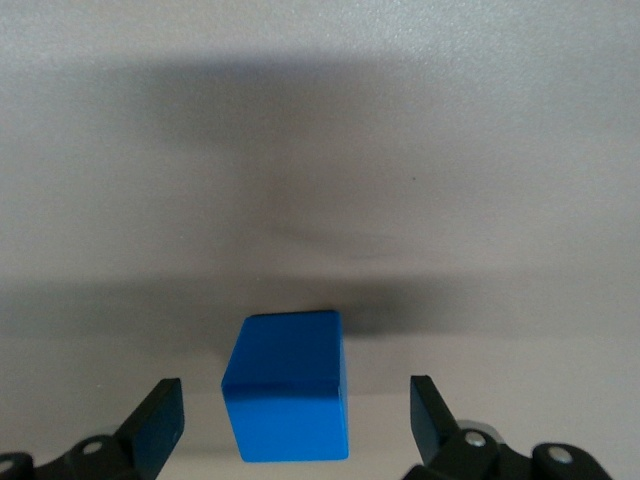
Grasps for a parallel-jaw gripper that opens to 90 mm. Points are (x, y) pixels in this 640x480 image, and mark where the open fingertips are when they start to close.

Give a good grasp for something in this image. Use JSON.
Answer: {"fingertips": [[218, 397], [378, 347]]}

